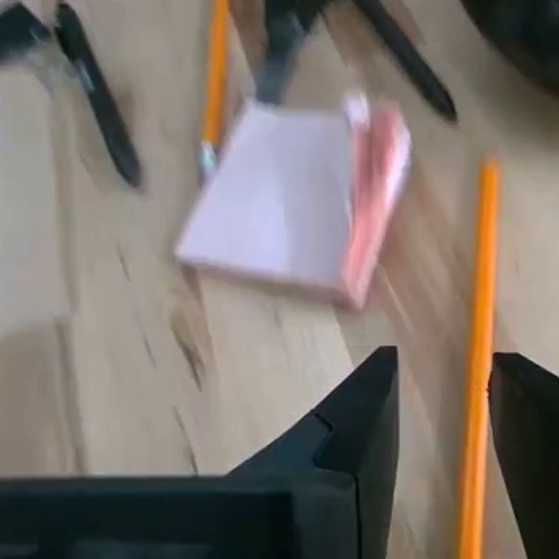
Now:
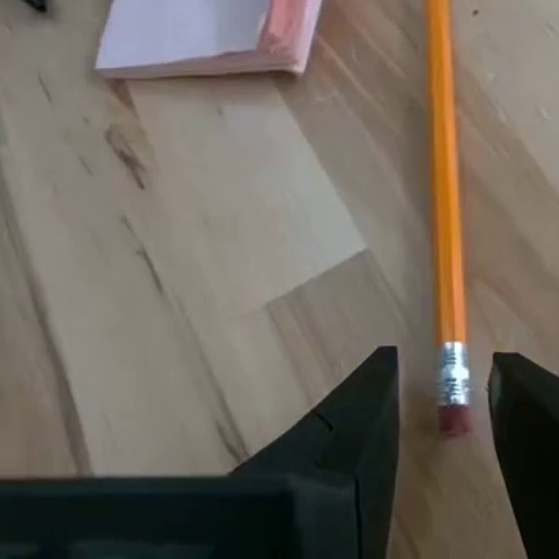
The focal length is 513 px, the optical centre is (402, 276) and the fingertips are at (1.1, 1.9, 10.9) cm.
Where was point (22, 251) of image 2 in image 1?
[75, 422]
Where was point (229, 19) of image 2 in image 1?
[306, 246]
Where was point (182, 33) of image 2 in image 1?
[258, 244]
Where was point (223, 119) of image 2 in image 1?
[280, 330]
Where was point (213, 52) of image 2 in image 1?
[285, 269]
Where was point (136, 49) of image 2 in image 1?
[216, 246]
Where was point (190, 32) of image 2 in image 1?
[265, 245]
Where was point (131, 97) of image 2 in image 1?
[201, 290]
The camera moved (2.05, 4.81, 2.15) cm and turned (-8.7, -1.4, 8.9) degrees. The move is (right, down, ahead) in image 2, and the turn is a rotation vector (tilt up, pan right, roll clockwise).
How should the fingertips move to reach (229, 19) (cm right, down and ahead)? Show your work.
In image 1: (306, 246)
Lens distortion: small
With the camera's turn undone = (306, 246) rotated by (8.7, 1.4, -8.9) degrees = (308, 182)
Parallax in y = 182 - 19 = 163 px
Pixels from centre = 182 - 276 = -94 px
Depth = (focal length * move down - pixels from centre * move ahead) / parallax = (513 * 4.81 - (-94) * 2.15) / 163 = (2467.53 - (-202.1)) / 163 = 2669.63 / 163 = 16.4 cm
Right of the camera = (x - centre x) * depth / focal length = (229 - 402) * 16.4 / 513 = -5.5 cm
Down from the camera = (y - centre y) * depth / focal length = (19 - 276) * 16.4 / 513 = -8.2 cm
Offset = (right, down, depth) - fingertips = (-5.5, -8.2, 16.4) - (1.1, 1.9, 10.9) = (-6.6, -10.1, 5.5) cm
Between the fingers? no
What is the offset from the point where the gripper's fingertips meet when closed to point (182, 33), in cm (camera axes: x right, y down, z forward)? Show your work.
In image 1: (258, 244)
Lens distortion: small
With the camera's turn undone = (258, 244) rotated by (8.7, 1.4, -8.9) degrees = (260, 187)
Parallax in y = 187 - 33 = 154 px
Pixels from centre = 187 - 276 = -89 px
Depth = (focal length * move down - pixels from centre * move ahead) / parallax = (513 * 4.81 - (-89) * 2.15) / 154 = (2467.53 - (-191.35)) / 154 = 2658.88 / 154 = 17.3 cm
Right of the camera = (x - centre x) * depth / focal length = (182 - 402) * 17.3 / 513 = -7.4 cm
Down from the camera = (y - centre y) * depth / focal length = (33 - 276) * 17.3 / 513 = -8.2 cm
Offset = (right, down, depth) - fingertips = (-7.4, -8.2, 17.3) - (1.1, 1.9, 10.9) = (-8.5, -10.1, 6.4) cm
Between the fingers? no
